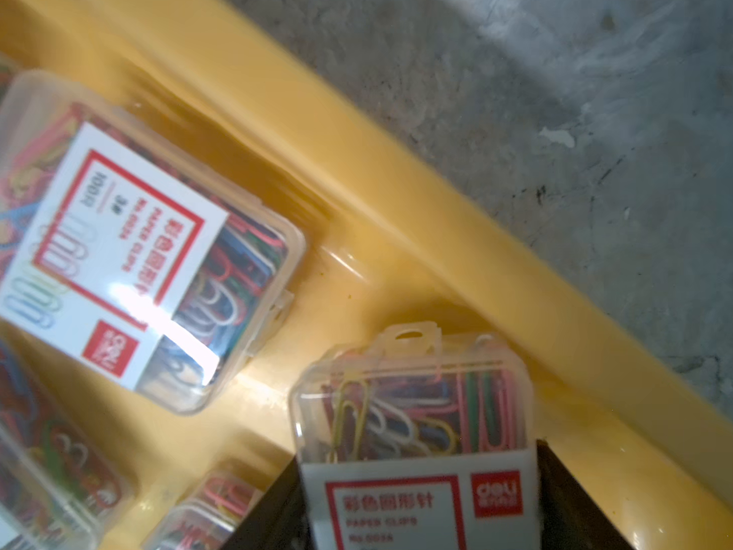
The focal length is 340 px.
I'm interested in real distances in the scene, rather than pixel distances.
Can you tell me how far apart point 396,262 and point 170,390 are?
0.06 meters

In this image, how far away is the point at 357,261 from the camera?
0.10m

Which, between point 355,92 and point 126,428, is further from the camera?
point 126,428

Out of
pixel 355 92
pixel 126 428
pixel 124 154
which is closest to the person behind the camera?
pixel 124 154

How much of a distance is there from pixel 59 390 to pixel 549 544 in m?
0.15

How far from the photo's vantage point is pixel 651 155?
0.10 m

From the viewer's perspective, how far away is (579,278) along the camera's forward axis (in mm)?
104

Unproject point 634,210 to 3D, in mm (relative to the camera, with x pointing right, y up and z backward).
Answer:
(87, 20, -98)

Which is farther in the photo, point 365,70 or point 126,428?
point 126,428

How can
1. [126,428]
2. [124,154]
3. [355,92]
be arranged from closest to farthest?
[124,154] → [355,92] → [126,428]

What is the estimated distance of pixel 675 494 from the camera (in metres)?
0.09

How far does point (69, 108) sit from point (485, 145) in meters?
0.10

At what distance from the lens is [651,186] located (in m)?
0.10

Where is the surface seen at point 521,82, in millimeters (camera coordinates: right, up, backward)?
(47, 55, -97)

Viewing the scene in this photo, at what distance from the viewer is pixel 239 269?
0.09 m

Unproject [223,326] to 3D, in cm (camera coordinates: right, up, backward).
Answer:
(-3.4, -1.2, -9.0)

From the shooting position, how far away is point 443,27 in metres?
0.10

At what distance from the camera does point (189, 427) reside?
12.1cm

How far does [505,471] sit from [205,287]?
0.08m

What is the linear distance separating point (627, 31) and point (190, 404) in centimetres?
15.6

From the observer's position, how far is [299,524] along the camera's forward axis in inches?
3.20

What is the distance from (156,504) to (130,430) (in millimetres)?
25
